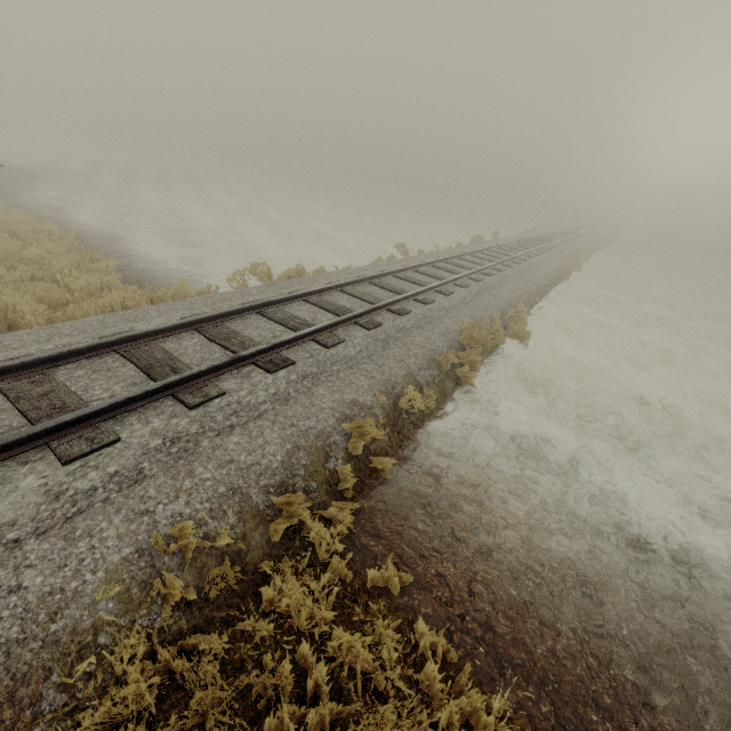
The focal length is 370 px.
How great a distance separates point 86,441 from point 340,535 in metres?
3.07

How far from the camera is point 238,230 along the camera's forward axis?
1836cm

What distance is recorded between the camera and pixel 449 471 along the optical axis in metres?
5.79

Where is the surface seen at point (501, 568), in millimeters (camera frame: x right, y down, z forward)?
(1663, 2470, 4453)

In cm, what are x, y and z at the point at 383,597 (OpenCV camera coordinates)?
(19, 246, 387)

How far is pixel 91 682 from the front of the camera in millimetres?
2732

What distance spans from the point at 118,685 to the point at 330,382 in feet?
14.1

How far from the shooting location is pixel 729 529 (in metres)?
5.83

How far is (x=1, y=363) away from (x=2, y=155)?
32.1 meters

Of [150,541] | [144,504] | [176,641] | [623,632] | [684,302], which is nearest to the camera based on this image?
[176,641]

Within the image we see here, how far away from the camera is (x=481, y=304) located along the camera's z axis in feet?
37.9

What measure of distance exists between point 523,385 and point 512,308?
375cm

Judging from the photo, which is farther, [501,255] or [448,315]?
[501,255]

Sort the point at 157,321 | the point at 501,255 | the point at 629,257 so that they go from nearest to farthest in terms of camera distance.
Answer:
the point at 157,321
the point at 501,255
the point at 629,257

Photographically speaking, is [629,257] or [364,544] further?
[629,257]

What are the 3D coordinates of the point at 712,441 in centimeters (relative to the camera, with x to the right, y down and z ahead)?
(792, 174, 835)

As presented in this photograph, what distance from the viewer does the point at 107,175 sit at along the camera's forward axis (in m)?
25.1

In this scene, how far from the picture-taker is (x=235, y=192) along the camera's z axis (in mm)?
28953

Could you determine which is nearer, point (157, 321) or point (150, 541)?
point (150, 541)

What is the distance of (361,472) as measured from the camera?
206 inches

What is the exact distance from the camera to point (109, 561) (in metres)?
3.23
